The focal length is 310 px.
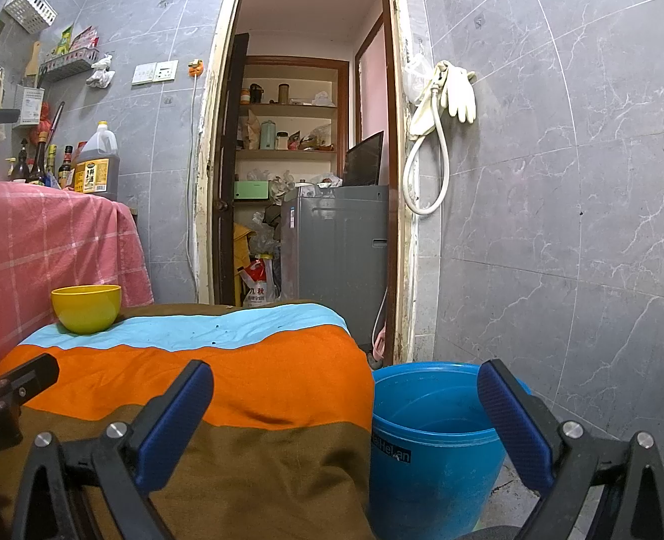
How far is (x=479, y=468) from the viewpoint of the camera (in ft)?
0.930

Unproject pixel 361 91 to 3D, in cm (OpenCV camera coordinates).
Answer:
(20.4, -130.1, 197.1)

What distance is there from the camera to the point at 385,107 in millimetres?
1555

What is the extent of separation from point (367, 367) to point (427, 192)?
88.2 centimetres

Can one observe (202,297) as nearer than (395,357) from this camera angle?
Yes

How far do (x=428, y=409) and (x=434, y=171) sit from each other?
831 millimetres

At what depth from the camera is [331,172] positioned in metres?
2.304

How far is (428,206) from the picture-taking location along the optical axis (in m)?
1.047

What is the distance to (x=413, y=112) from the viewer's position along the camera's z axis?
100.2cm

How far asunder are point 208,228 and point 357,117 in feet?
5.291

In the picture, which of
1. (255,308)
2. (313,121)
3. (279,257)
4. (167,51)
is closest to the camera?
(255,308)

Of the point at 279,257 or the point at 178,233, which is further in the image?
the point at 279,257

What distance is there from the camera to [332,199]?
1356 mm

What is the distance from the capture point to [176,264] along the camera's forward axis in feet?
2.948

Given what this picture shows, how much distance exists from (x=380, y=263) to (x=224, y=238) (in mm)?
904

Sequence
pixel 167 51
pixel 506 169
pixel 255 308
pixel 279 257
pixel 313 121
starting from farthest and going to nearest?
pixel 313 121 → pixel 279 257 → pixel 167 51 → pixel 506 169 → pixel 255 308

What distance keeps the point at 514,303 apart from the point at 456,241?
329mm

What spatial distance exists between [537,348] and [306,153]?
79.85 inches

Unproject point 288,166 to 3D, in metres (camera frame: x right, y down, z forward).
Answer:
(-0.333, -0.780, 2.216)

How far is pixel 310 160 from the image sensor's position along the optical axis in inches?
88.78

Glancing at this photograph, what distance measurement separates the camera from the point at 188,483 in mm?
143

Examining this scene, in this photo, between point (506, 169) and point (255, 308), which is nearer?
point (255, 308)

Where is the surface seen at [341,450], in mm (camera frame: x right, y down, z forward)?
(6, 139, 209)
